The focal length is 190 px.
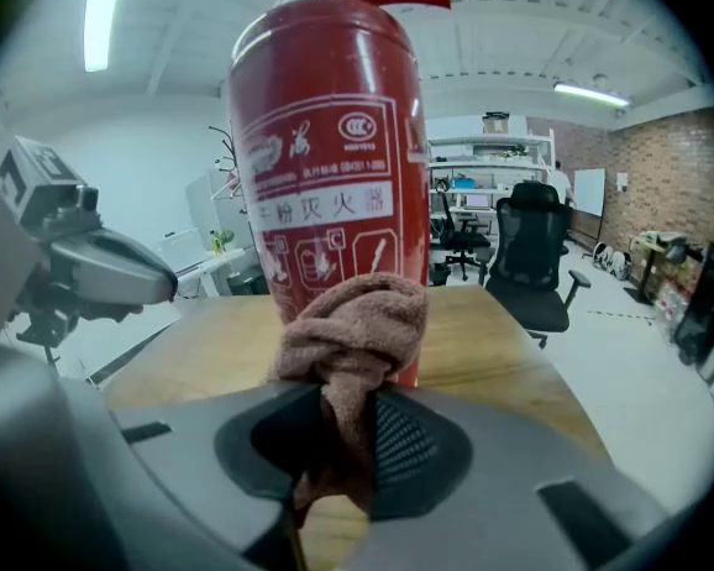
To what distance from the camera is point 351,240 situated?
0.08 meters

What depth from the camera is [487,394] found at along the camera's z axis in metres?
0.23

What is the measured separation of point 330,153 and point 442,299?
0.49 m

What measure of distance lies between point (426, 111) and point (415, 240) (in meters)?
4.04

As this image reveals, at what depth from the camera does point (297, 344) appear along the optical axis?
0.08m

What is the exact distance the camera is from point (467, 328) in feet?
1.22

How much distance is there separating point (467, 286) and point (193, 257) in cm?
161.8

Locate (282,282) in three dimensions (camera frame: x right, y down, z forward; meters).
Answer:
(-0.039, -0.001, 0.093)

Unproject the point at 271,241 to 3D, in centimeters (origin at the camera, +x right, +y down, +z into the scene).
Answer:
(-4.1, -2.1, 8.2)

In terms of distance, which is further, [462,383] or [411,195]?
[462,383]

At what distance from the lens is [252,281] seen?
149.1 centimetres

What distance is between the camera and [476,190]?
2.30 metres

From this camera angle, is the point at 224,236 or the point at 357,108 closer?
the point at 357,108

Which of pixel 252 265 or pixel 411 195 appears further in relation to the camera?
pixel 252 265

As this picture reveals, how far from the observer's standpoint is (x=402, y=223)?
0.08 meters

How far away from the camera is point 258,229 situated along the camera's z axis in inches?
3.26

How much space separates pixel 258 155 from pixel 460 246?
237.7 cm

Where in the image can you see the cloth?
(352,325)
